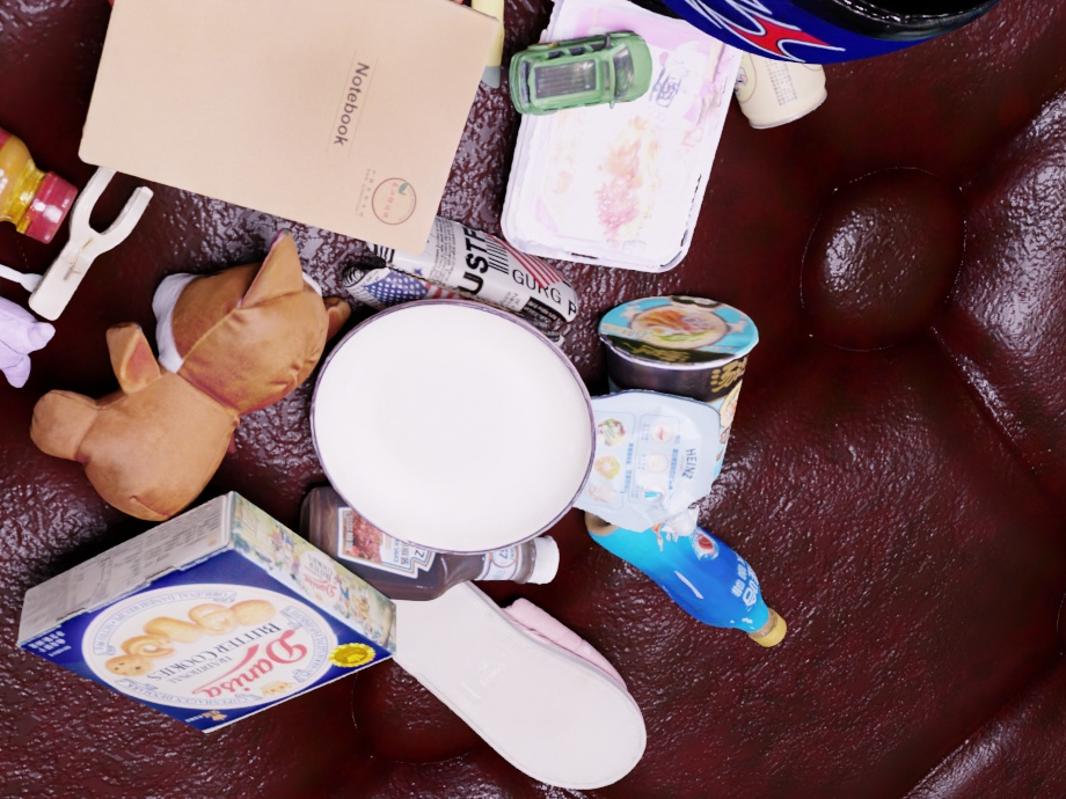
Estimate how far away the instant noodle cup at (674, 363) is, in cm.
78.4
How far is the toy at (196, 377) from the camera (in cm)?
67.9
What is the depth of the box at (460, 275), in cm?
73.2
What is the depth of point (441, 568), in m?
0.77
